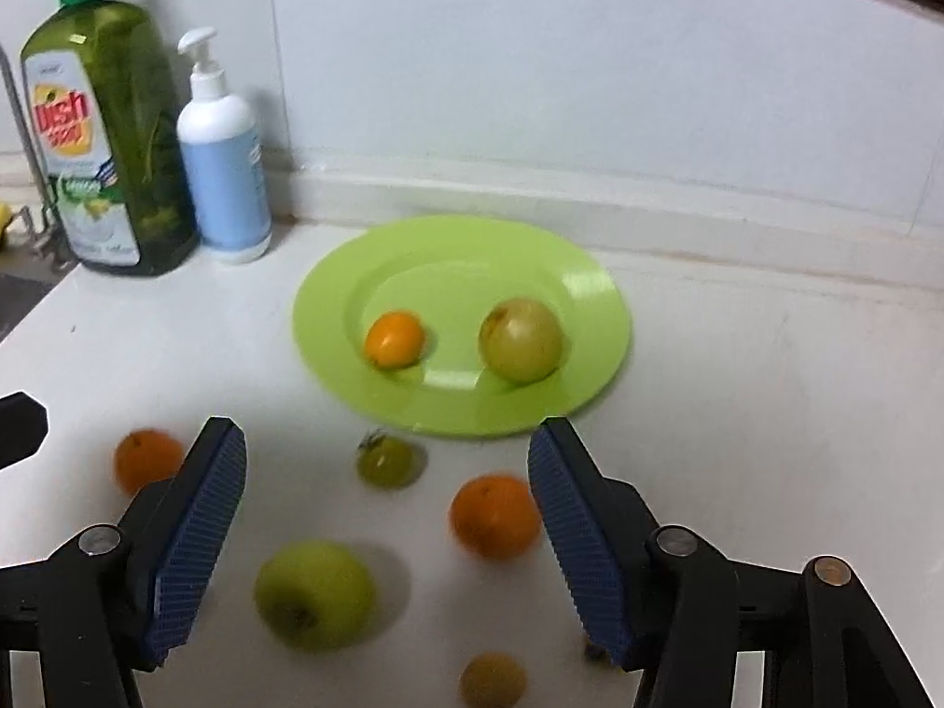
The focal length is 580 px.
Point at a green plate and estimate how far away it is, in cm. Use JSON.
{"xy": [443, 268], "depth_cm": 43.0}
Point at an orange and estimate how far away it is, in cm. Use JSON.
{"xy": [495, 517], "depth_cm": 22.8}
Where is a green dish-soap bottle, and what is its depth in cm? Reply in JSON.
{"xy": [101, 95], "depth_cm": 35.6}
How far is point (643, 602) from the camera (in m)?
0.065
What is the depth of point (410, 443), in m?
0.305
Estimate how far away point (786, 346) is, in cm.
34.3
